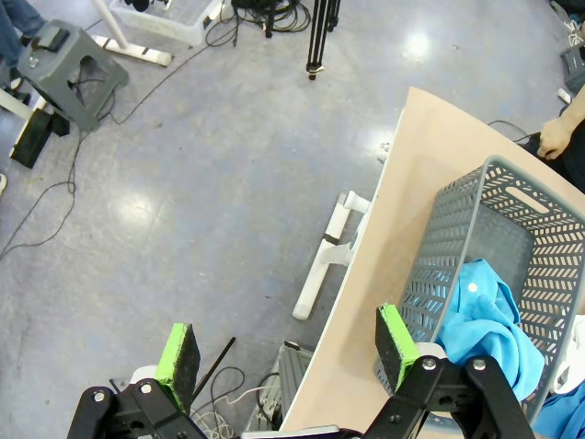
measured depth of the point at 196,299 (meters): 1.237
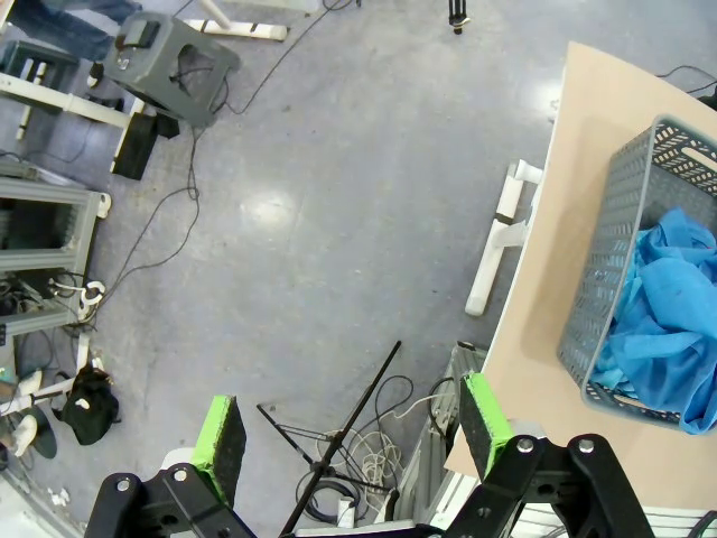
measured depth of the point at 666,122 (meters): 0.303
